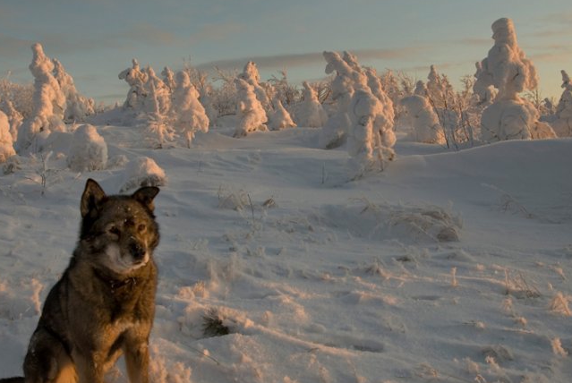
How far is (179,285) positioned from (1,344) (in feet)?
6.40

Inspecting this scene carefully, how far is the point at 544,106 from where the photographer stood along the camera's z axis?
41.3 metres

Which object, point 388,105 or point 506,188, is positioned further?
point 388,105

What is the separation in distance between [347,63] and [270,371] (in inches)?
956

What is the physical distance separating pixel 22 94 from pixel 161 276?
39.4 metres

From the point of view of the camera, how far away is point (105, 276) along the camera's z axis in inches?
108

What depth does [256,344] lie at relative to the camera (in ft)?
12.4

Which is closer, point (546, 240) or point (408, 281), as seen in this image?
point (408, 281)

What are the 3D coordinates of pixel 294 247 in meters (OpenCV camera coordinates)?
(0.13, 0.82, 7.10)

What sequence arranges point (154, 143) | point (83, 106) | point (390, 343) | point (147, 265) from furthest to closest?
1. point (83, 106)
2. point (154, 143)
3. point (390, 343)
4. point (147, 265)

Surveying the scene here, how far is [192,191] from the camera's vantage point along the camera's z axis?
10506mm

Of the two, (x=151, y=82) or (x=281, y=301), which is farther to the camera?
(x=151, y=82)

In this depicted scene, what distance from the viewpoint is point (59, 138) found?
18632 millimetres

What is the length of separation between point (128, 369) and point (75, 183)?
29.6 feet

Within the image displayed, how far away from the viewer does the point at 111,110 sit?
46.4m

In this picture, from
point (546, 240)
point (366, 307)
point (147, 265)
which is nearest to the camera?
point (147, 265)

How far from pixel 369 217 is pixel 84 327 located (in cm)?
635

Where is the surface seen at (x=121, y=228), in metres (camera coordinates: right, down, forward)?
(-0.95, 0.21, 2.76)

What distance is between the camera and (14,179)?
11.1m

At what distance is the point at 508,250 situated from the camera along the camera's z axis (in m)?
7.02

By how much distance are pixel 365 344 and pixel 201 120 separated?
22942 mm

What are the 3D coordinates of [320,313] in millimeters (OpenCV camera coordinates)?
(324, 1172, 4635)

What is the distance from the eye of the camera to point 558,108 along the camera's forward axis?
25.8 metres
